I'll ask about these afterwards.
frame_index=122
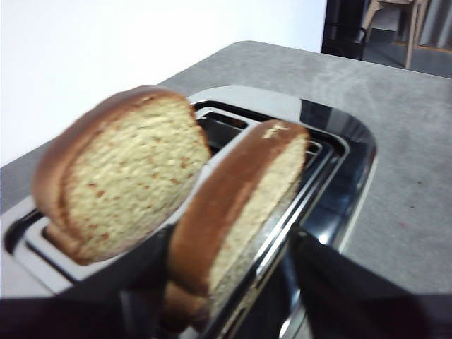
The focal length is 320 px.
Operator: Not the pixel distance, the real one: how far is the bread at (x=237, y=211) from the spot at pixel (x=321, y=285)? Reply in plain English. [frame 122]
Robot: Roughly 3.7 cm.
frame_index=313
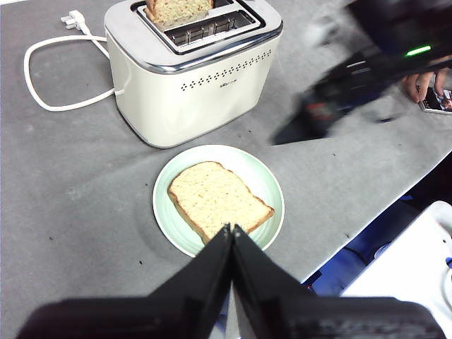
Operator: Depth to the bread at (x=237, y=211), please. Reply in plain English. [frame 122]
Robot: About 11.6 cm.
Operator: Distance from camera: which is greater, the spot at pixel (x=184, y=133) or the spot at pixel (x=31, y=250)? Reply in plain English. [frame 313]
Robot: The spot at pixel (x=184, y=133) is the farther one.
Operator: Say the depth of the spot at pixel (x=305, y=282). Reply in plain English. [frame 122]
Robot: 11.2 cm.
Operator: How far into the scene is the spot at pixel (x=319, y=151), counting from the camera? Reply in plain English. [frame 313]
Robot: It's roughly 60.1 cm from the lens.
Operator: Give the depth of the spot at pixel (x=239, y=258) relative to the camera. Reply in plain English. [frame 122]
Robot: 14.4 cm from the camera.
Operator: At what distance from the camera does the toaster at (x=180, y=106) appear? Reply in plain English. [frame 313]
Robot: Depth: 45.3 cm.
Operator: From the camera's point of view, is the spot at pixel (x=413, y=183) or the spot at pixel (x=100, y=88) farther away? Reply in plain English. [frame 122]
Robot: The spot at pixel (x=100, y=88).
